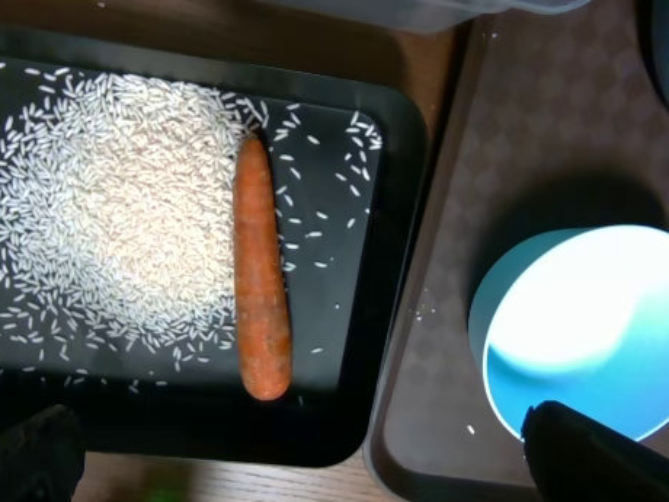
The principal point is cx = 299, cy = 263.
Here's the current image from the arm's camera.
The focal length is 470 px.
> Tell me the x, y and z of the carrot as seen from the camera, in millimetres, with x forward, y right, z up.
(229, -18, -25)
